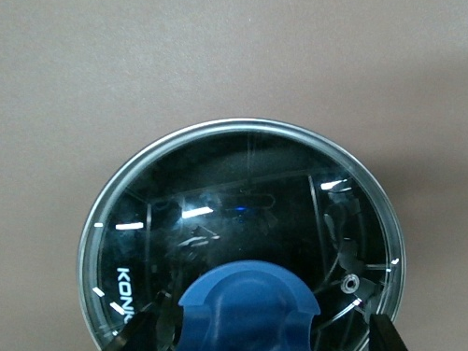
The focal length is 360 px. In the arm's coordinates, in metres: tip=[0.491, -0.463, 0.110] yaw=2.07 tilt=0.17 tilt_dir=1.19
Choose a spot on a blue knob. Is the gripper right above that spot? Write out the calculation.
Blue knob: at (248, 328)
Spot straight below the gripper: (264, 321)
Offset right in the picture ≈ -0.007 m
Offset up in the picture ≈ 0.005 m
Picture right, in the arm's axes = (cos(yaw), sin(yaw)) = (cos(2.07), sin(2.07)) = (-0.479, 0.878)
Picture up, in the arm's axes = (-sin(yaw), cos(yaw)) = (-0.878, -0.479)
Move = offset right × picture right + offset up × picture up = -0.007 × (-0.479, 0.878) + 0.005 × (-0.878, -0.479) = (-0.001, -0.009) m
Target = tip + move = (0.491, -0.463) + (-0.001, -0.009) = (0.490, -0.472) m
Length of the move = √((-0.001)² + (-0.009)²) = 0.009 m
Lined up (within 0.02 m)? 0.009 < 0.02, so yes
